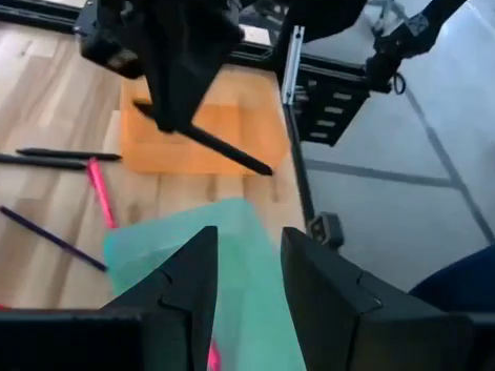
Q: If I pad the canvas so the pink pen near 94,170 ends up centred, which side needs the extra padding, left or right?
A: left
Q: Holding the pink pen near 94,170 still, which way must the gripper be shifted, right or left as the camera sees it, to end up at the pink pen near 94,170?
A: left
